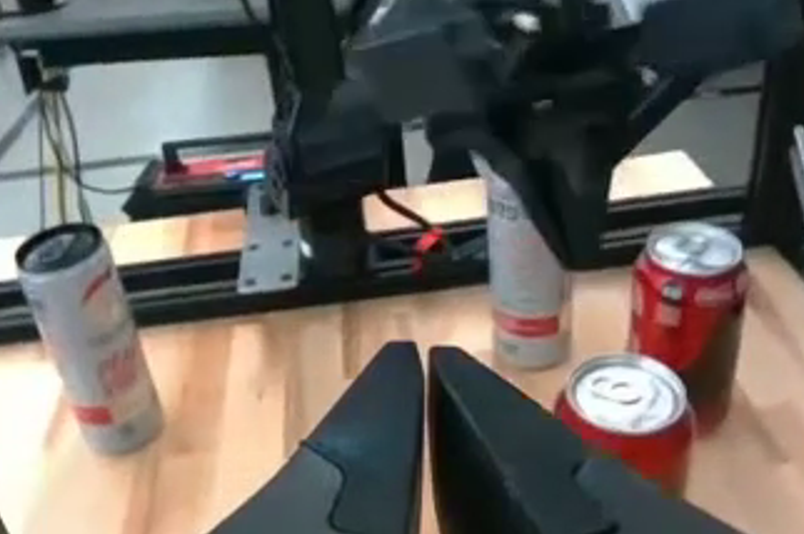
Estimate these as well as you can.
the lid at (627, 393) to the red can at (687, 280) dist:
11.2 centimetres.
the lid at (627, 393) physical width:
5.2 centimetres.
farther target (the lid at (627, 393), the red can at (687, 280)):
The red can.
